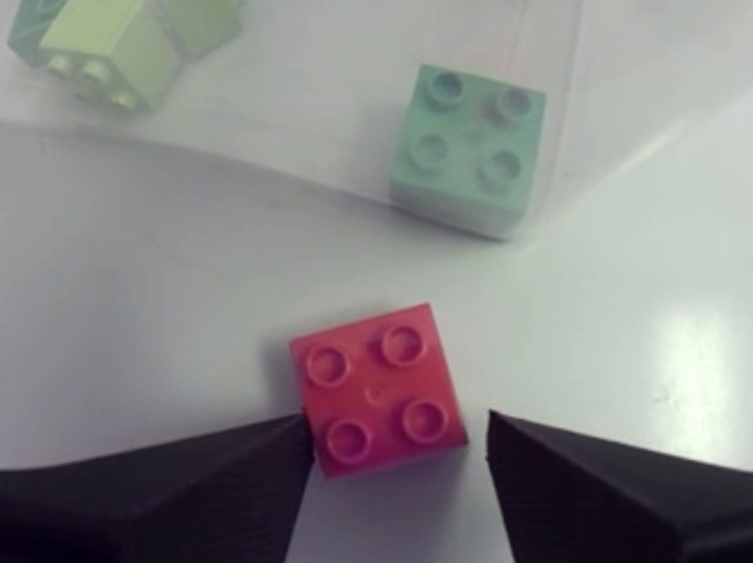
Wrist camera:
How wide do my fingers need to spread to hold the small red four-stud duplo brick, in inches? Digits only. 1.3
